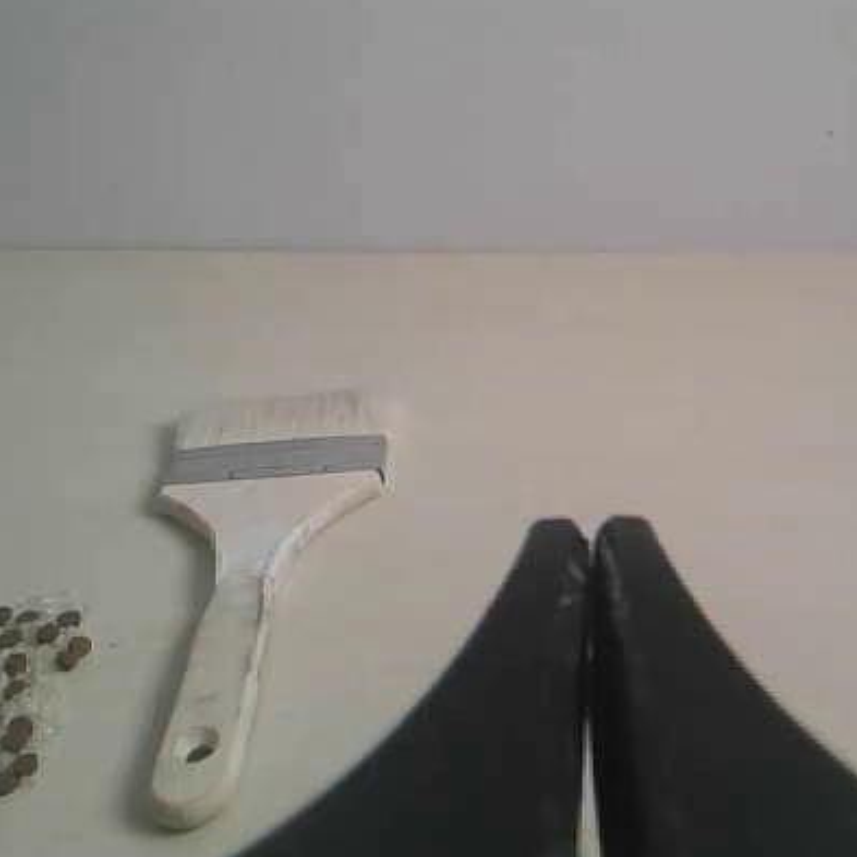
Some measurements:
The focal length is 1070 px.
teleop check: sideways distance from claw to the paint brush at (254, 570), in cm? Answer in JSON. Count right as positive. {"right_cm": -12.8}
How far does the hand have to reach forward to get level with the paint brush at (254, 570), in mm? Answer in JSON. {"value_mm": 264}
